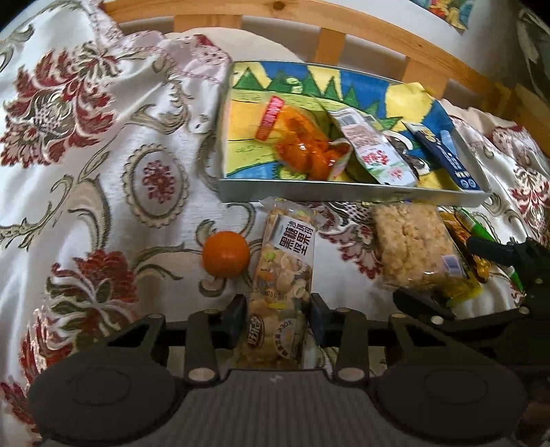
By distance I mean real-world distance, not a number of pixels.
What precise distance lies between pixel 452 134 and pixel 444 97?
0.22 m

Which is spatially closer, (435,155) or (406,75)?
(435,155)

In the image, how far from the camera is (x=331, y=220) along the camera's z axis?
228 millimetres

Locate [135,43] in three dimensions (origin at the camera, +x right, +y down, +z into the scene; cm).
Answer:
(-18.7, -26.0, 22.3)

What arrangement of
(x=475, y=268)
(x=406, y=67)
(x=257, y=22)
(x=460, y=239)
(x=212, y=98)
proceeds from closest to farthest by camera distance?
(x=475, y=268)
(x=460, y=239)
(x=212, y=98)
(x=257, y=22)
(x=406, y=67)

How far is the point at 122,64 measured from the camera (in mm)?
202

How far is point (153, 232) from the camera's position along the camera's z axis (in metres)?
0.17

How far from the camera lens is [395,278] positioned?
187 millimetres

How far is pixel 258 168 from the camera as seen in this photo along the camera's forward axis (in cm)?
26.0

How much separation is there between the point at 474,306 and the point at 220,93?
1.231 ft

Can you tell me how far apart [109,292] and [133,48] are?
30.7 centimetres

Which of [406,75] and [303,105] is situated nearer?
[303,105]

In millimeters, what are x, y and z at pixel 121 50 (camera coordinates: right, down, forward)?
(-198, -242, 212)

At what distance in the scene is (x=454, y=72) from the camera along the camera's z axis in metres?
0.36

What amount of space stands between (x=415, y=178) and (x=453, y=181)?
0.07 meters

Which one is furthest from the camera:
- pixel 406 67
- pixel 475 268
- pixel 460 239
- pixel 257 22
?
pixel 406 67

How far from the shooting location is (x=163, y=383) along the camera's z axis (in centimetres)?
5.3

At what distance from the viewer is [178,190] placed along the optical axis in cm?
20.6

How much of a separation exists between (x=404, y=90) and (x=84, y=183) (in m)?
0.48

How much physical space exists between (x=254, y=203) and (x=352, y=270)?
0.342 ft

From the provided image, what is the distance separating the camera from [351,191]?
228 mm

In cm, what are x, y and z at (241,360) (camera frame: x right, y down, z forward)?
(-1.8, 6.3, 12.1)

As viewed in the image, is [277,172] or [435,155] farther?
[435,155]
